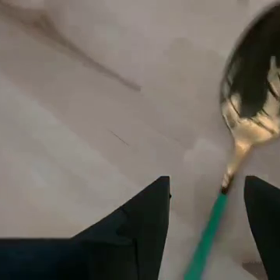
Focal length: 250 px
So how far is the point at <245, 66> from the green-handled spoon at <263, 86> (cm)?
1.4 cm

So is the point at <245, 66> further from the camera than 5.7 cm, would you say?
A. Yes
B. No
A. Yes

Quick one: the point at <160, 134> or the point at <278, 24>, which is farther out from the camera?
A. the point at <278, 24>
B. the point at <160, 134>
B. the point at <160, 134>

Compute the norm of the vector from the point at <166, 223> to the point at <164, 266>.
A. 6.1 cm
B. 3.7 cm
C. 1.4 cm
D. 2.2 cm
A. 6.1 cm

